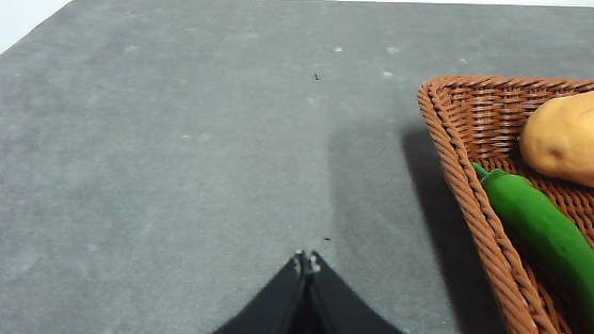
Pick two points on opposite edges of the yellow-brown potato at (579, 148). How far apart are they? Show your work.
Physical size ≈ 6.0 cm
Opposite edges: (579, 93), (579, 183)
Size in the image = 183 − 93 = 90 px
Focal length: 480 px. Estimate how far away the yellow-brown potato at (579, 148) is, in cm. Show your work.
Depth = focal length × physical size / size in the image = 480 × 6.0 / 90 = 32.0 cm
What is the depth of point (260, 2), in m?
0.704
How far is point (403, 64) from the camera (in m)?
0.537
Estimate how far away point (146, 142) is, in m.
0.387
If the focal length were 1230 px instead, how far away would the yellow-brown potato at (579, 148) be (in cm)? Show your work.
Depth = focal length × physical size / size in the image = 1230 × 6.0 / 90 = 82.0 cm
